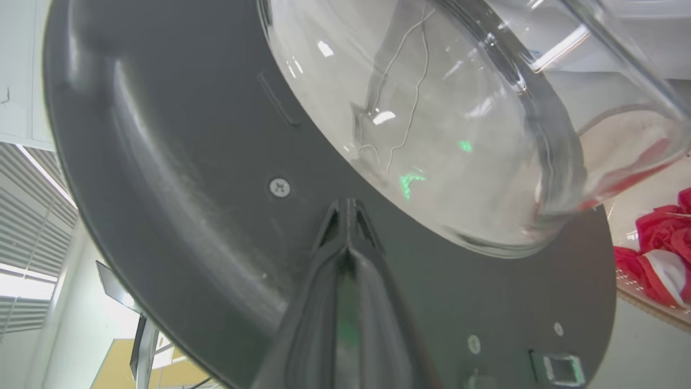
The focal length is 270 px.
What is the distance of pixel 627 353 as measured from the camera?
0.41 meters

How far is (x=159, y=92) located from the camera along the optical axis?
109mm

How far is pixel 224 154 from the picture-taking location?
0.11 meters

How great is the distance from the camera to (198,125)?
0.11 m

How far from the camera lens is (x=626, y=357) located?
1.344 feet

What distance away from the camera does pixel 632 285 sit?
336mm

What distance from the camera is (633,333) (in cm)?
41.2
